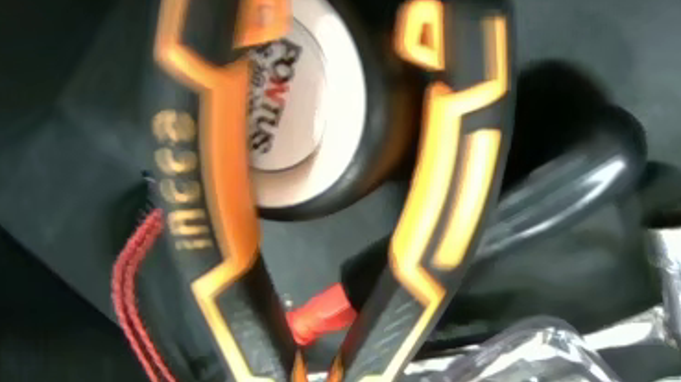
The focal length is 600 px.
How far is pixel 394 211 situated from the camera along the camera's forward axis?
154 mm

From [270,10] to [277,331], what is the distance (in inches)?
2.19

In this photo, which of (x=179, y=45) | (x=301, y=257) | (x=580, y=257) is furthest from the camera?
(x=301, y=257)

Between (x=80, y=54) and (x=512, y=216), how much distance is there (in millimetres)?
117

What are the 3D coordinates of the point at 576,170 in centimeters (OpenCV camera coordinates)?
(4.9, -0.4, 11.9)

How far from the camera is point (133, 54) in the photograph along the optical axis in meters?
0.16

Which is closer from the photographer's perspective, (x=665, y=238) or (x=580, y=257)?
(x=665, y=238)

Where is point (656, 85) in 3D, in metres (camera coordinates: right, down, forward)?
(0.070, -0.023, 0.128)

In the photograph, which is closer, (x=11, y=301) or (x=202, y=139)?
(x=202, y=139)

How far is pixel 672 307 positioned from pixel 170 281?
0.442 feet

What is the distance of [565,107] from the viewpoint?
0.441 ft

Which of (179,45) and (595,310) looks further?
(595,310)

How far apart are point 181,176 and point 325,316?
2.65 inches

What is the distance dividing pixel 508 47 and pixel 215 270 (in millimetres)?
60

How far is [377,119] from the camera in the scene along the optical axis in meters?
0.11

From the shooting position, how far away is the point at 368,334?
110 millimetres

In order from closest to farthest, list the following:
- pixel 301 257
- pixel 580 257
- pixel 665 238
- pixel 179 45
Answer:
pixel 179 45
pixel 665 238
pixel 580 257
pixel 301 257

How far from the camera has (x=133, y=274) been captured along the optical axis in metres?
0.18

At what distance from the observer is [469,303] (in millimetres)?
156

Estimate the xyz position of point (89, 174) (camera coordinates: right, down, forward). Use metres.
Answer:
(-0.069, -0.004, 0.176)

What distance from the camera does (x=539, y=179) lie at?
125 mm

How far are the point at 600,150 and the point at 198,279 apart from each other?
0.08 m

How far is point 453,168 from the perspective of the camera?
0.10 metres
